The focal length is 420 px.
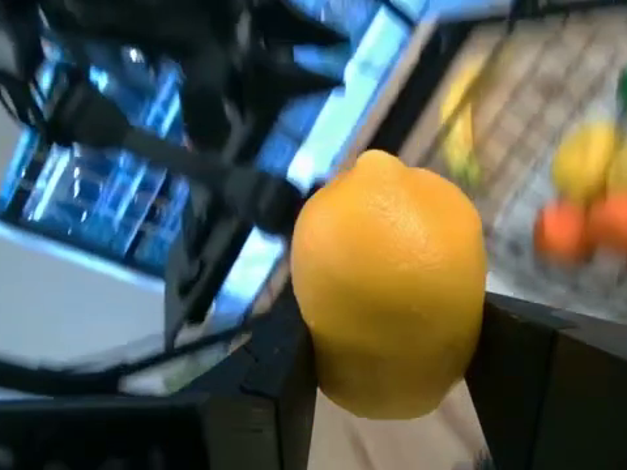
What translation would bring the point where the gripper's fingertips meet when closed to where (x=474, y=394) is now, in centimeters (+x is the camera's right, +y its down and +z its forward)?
(1.7, 1.6, -1.8)

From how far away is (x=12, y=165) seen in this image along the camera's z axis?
291.5 centimetres

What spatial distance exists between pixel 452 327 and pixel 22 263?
3637mm

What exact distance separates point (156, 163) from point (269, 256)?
1.185 feet

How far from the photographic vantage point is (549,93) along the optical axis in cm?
42.1

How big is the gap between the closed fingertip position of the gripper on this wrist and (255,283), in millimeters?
783

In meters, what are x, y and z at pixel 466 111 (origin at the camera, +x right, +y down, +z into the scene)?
(0.196, -0.157, 0.526)

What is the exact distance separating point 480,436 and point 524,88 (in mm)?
366

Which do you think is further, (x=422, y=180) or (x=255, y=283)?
(x=255, y=283)

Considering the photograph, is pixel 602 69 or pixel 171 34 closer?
pixel 171 34

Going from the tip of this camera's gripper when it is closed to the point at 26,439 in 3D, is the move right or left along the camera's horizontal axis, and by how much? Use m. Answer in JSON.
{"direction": "left", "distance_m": 0.042}

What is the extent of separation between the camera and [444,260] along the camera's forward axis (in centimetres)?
8.0

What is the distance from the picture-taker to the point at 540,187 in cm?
38.0

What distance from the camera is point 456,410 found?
356 millimetres

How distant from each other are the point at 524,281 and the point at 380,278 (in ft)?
1.060

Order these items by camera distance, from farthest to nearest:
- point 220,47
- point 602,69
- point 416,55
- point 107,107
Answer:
point 416,55 > point 107,107 > point 602,69 > point 220,47

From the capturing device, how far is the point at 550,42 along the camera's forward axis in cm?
45.2

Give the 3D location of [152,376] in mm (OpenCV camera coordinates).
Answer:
(-234, 207, 632)

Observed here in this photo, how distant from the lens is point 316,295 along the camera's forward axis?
0.086 meters

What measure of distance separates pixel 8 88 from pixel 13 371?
0.339m

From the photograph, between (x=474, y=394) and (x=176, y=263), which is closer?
(x=474, y=394)

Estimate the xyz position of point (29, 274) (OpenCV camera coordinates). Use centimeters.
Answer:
(-200.0, 28.2, 310.6)

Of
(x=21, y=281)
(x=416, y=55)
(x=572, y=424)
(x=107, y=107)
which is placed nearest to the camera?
(x=572, y=424)

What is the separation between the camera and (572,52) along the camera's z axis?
0.418m

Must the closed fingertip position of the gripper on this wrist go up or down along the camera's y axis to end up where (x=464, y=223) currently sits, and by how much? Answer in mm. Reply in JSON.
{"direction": "up", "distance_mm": 21}

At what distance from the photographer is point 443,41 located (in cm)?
62.6

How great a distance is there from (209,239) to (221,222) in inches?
2.16
